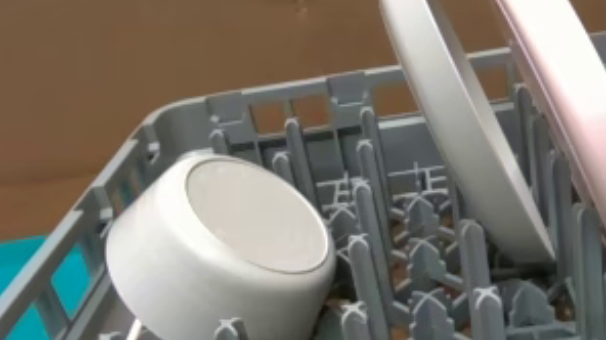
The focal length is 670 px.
1. Please report the distance between the lens and pixel <473, 273>.
303mm
2. Depth reading at pixel <596, 123>?
238mm
3. Length of the straight line joining pixel <398, 279> and pixel <324, 9>?
272mm
4. Which would the camera see as farther away: pixel <398, 279> or pixel <156, 304>?
pixel <398, 279>
